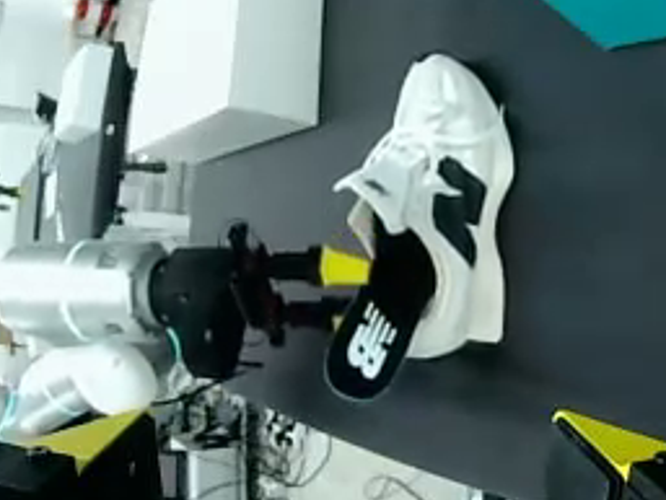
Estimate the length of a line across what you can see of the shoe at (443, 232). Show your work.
Real size ≈ 24.6 cm
Edges: (401, 91), (476, 339)
Size in the image = √((476 - 401)² + (339 - 91)²) = 259 px
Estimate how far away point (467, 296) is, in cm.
47.3
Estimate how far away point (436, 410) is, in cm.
54.2
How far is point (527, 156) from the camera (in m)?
0.487
